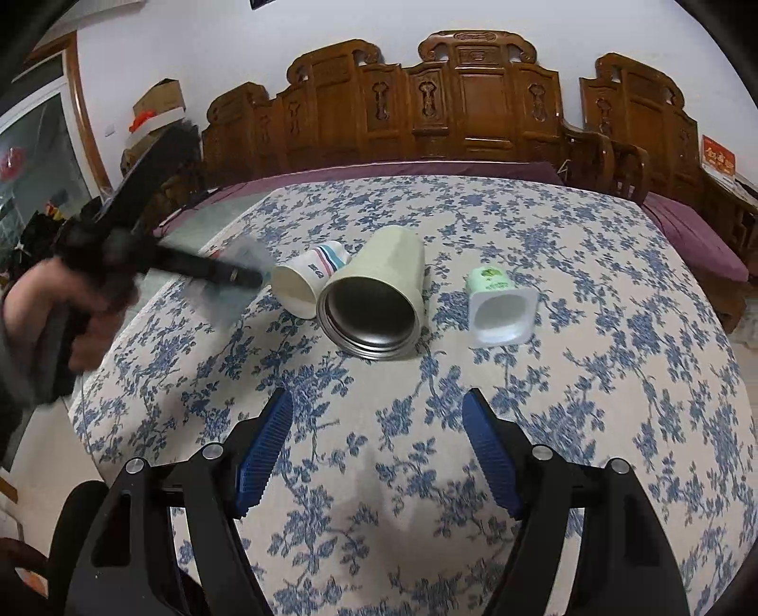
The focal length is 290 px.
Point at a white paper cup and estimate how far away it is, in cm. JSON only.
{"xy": [298, 281], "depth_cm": 30.7}
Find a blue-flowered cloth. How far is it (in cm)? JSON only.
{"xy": [377, 514], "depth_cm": 17.2}
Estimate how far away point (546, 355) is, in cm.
24.2
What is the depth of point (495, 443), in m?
0.077
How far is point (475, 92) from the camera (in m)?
0.916
